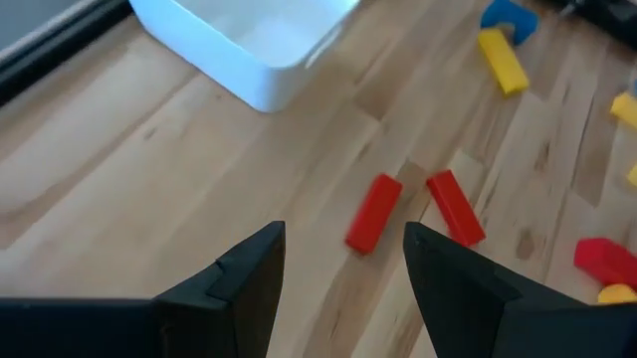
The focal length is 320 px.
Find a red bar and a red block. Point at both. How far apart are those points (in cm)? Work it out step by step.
Red bar: pixel (607, 262), depth ≈ 31.0 cm
Red block: pixel (365, 229), depth ≈ 28.6 cm
Gap in the image plane ≈ 24.2 cm
Depth gap = 31.0 − 28.6 = 2.4 cm
Total distance = √(gap in the image plane² + depth gap²) = √(24.2² + 2.4²) = 24.3 cm
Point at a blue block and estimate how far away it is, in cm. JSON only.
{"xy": [516, 16], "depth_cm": 41.7}
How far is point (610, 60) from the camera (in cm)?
46.5
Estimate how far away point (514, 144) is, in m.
0.374
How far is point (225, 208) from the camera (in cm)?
28.2
